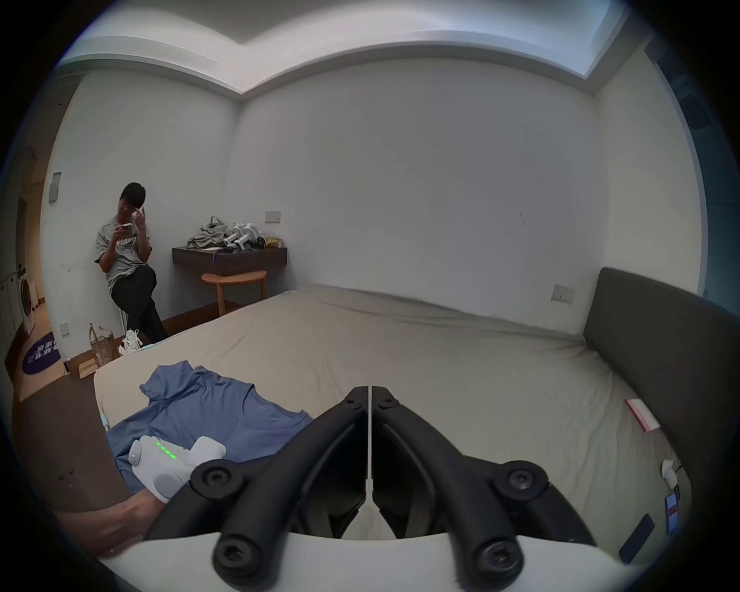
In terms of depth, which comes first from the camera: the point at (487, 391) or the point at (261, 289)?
The point at (487, 391).
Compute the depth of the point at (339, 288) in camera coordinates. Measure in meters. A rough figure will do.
1.5m.
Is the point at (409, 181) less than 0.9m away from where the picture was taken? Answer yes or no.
No.
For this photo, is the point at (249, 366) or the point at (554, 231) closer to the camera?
The point at (249, 366).
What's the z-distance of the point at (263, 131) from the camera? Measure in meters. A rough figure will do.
1.5m.
